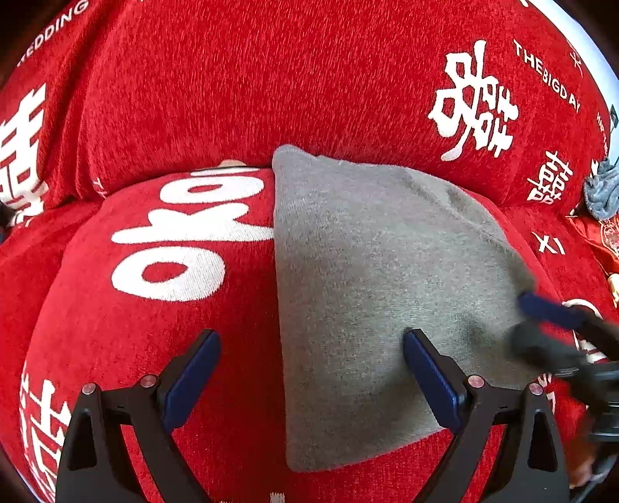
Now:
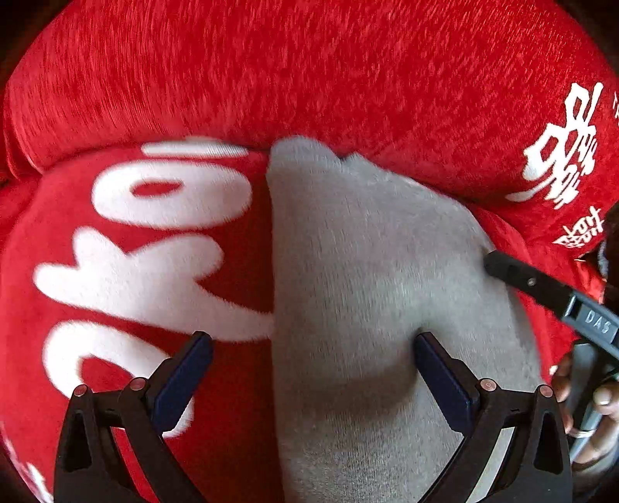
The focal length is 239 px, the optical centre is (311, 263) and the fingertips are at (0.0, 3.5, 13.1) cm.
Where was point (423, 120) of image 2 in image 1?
[349, 119]
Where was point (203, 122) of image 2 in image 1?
[232, 149]
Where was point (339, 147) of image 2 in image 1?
[311, 151]
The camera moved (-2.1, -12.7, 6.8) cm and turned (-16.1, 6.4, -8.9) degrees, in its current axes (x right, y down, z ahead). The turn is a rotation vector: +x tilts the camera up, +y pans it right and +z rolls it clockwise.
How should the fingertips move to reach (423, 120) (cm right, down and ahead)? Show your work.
Match in image 1: (349, 119)
Lens distortion: too large to triangulate
Depth ≈ 12.0 cm
Right of the camera ≈ 7.1 cm
Down from the camera ≈ -9.2 cm
Offset = (right, down, depth) − fingertips = (7.1, -9.2, 12.0) − (0.0, 3.5, 13.1) = (7.1, -12.7, -1.1) cm
Would closing now pinch that exact spot? no
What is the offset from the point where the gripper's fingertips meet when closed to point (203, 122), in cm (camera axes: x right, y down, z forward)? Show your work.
Match in image 1: (232, 149)
Lens distortion: too large to triangulate
Depth ≈ 12.8 cm
Right of the camera ≈ -7.3 cm
Down from the camera ≈ -9.5 cm
Offset = (right, down, depth) − fingertips = (-7.3, -9.5, 12.8) − (0.0, 3.5, 13.1) = (-7.3, -13.0, -0.3) cm
Would closing now pinch that exact spot? no
